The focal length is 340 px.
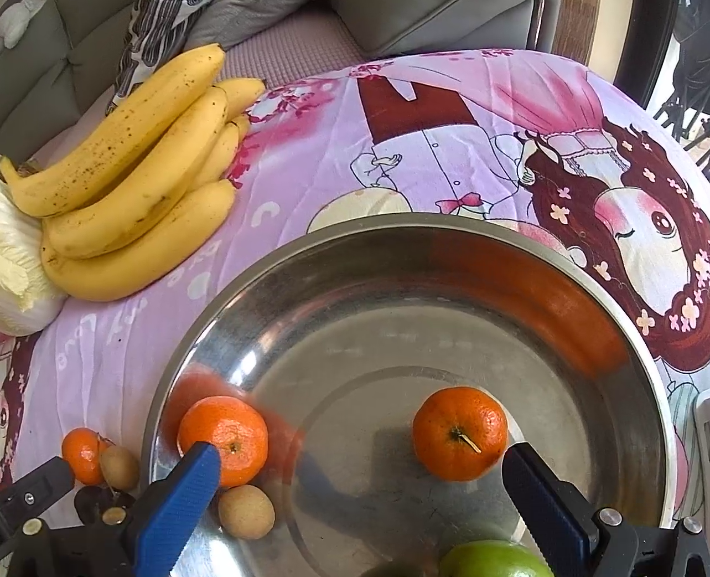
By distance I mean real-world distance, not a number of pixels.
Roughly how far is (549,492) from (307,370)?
0.12 metres

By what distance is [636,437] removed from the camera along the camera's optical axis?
0.10 meters

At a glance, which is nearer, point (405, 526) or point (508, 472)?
point (508, 472)

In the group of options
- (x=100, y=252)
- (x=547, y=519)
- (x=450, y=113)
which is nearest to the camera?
(x=547, y=519)

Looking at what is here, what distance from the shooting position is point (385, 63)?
0.969ft

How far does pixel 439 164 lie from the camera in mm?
206

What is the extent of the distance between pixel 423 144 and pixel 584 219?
0.12 meters

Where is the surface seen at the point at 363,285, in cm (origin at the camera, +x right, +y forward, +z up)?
(0.4, 16.4, 0.1)

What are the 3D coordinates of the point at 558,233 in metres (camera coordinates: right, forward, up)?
(0.111, 0.163, 0.034)

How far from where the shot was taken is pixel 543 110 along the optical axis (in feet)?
0.72

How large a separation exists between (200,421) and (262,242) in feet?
0.36

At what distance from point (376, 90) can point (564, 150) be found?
0.16m

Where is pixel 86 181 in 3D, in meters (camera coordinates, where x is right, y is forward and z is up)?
(-0.171, 0.161, 0.078)

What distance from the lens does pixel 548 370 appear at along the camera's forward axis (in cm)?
13.6

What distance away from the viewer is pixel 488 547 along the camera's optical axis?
90 millimetres

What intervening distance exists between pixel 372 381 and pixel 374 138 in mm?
171

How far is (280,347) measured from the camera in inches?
6.39

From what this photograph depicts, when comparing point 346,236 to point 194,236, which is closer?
point 346,236

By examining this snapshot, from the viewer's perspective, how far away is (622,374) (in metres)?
0.11

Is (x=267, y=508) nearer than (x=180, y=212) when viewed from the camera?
Yes

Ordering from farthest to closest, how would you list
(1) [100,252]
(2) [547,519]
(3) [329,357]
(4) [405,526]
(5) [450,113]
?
(5) [450,113] → (1) [100,252] → (3) [329,357] → (4) [405,526] → (2) [547,519]

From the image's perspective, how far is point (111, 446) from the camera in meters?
0.14

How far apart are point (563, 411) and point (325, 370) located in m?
0.12
